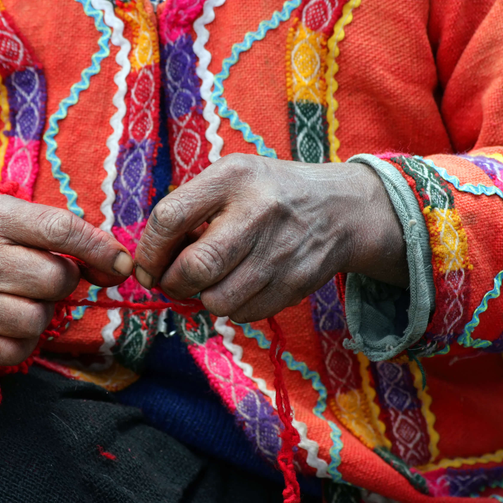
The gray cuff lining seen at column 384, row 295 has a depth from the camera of 46.0 centimeters.
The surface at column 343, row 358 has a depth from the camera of 50.5 centimeters.
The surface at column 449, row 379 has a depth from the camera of 51.5 centimeters.
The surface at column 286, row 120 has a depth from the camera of 49.6 centimeters.
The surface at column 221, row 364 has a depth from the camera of 49.7 centimeters.
